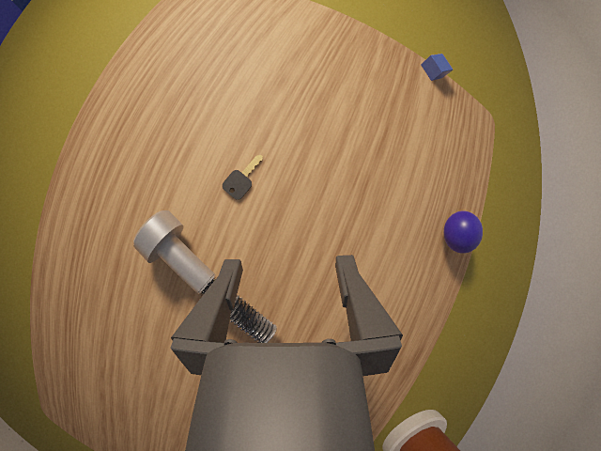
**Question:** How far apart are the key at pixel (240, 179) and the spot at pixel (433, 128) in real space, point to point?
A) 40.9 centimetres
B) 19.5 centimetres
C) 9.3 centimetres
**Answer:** B) 19.5 centimetres

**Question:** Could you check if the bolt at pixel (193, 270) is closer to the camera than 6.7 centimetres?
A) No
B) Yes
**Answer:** A) No

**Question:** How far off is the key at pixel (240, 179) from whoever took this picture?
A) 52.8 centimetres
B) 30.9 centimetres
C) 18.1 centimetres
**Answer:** C) 18.1 centimetres

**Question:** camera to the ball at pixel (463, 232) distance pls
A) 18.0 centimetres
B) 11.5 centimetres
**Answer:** A) 18.0 centimetres

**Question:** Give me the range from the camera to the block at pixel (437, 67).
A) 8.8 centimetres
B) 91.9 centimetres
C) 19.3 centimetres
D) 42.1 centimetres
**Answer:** C) 19.3 centimetres

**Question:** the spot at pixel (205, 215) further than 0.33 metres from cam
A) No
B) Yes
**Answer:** A) No

